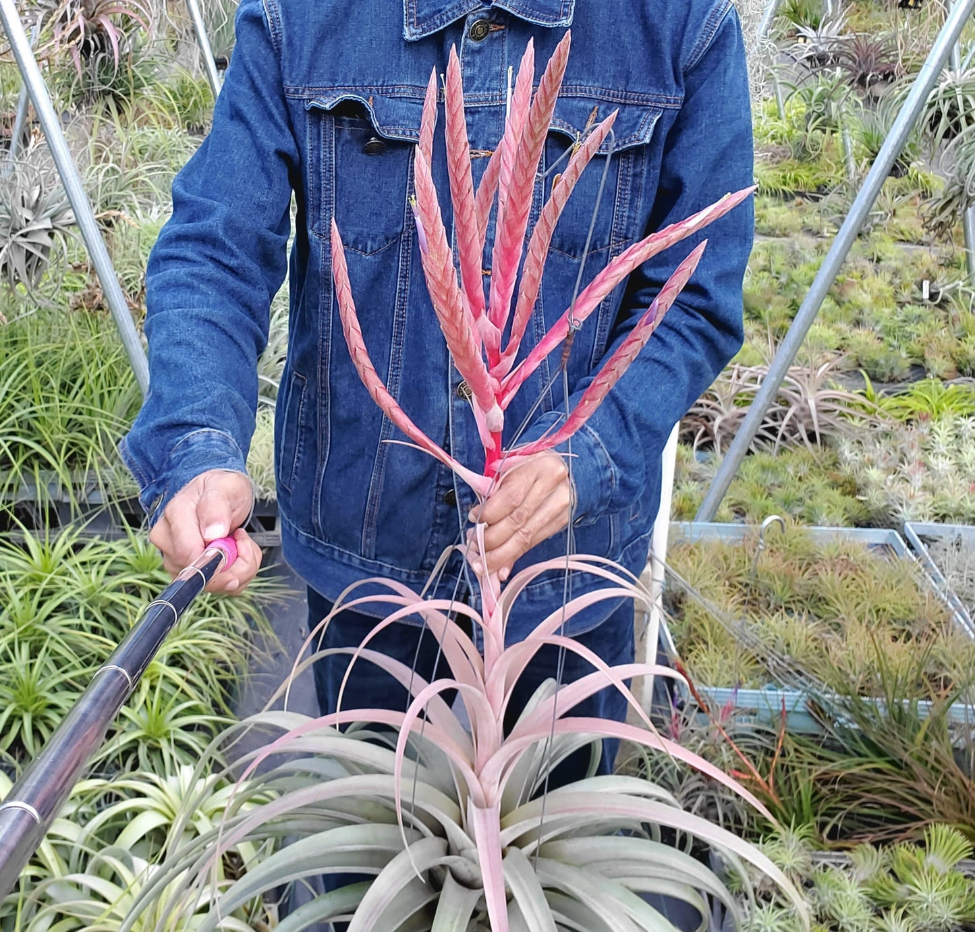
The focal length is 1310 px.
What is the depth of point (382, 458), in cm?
169.8
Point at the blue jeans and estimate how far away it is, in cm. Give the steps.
Pixel: (428, 668)
Opposite edges: (320, 647), (618, 691)
Size in the image = √((618 - 320)² + (691 - 647)²) = 301 px
True size ≈ 42.8 cm
Distance = focal length · true size / size in the image = 1310 · 42.8 / 301 = 186.3 cm
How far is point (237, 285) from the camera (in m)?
1.580
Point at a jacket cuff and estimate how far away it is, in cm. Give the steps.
Pixel: (181, 466)
Opposite edges: (138, 484), (237, 443)
Size in the image = √((237 - 138)² + (484 - 443)²) = 107 px
True size ≈ 11.4 cm
Distance = focal length · true size / size in the image = 1310 · 11.4 / 107 = 139.6 cm
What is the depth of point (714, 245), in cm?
163.2
